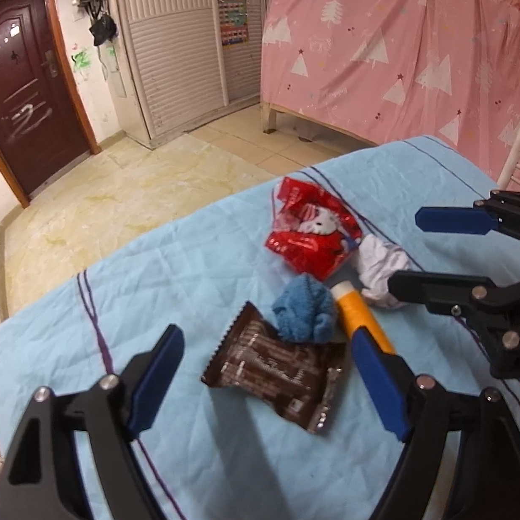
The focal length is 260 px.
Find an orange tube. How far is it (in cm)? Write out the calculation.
Pixel: (355, 314)
Edge pixels: (345, 332), (373, 314)
Size in the image = sqrt((373 - 345)^2 + (332 - 314)^2) = 33 px
Physical size: about 1.7 cm
Depth = focal length * physical size / size in the image = 260 * 1.7 / 33 = 13.4 cm
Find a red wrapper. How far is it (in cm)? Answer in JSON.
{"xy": [316, 232], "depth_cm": 13.8}
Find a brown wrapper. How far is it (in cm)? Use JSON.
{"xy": [295, 378], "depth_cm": 11.2}
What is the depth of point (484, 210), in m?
0.119
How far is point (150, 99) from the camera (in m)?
1.425
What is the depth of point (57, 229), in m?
1.283
